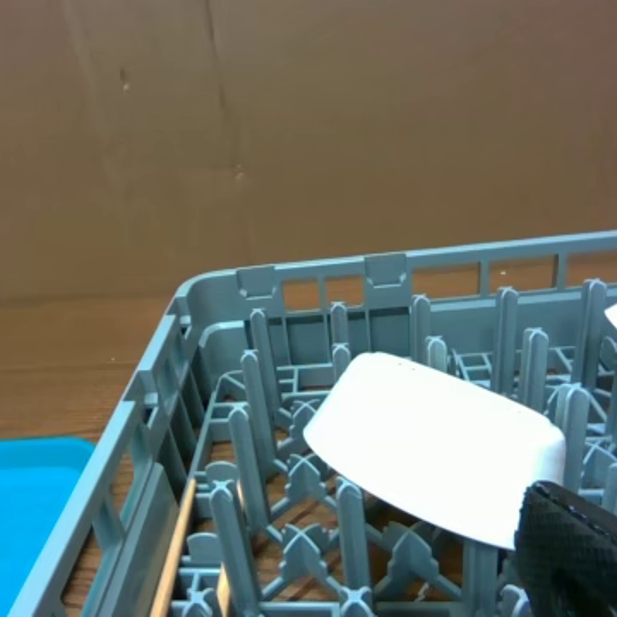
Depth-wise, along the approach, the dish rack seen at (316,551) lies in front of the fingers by 0.124 m.
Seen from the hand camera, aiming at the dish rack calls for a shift down.
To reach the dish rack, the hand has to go right.
